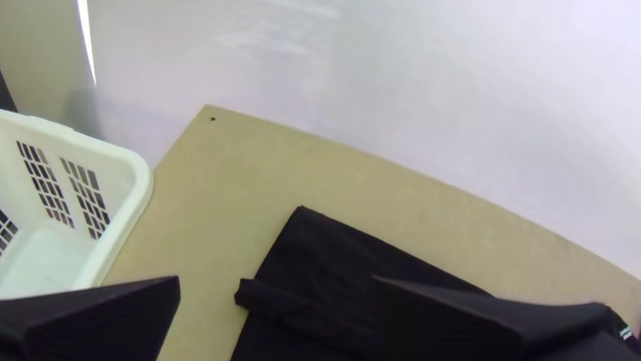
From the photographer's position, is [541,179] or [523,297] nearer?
[523,297]

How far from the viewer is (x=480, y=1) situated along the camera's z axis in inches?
13.66

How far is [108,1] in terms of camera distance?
17.30 inches

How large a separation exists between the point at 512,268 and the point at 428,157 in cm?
25.3

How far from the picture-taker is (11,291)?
1.158 ft

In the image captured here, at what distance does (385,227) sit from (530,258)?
0.236m

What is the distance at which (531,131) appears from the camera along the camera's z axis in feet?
1.489

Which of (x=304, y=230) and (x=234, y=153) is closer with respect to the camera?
(x=304, y=230)

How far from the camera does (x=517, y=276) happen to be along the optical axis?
34.7cm

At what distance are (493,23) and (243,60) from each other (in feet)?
1.300

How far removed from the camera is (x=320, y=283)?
0.274 m

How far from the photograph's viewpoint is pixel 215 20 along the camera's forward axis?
452 mm

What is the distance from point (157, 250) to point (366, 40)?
0.387 meters

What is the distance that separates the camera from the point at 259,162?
0.365 metres

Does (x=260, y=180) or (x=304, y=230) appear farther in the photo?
(x=260, y=180)

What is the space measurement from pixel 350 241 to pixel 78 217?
448mm

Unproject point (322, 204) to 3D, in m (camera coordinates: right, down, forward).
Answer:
(0.002, 0.025, 0.346)

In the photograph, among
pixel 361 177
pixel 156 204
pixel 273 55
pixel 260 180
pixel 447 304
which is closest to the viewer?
pixel 447 304

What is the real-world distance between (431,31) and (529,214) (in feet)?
1.380

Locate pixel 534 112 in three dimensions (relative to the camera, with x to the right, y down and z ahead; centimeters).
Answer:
(35.2, -11.5, 43.0)

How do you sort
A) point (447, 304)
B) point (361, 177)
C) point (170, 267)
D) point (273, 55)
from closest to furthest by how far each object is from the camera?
point (447, 304)
point (170, 267)
point (361, 177)
point (273, 55)

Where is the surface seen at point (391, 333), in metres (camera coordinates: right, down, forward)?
(0.022, 0.045, 0.087)

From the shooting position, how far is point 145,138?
2.269 ft
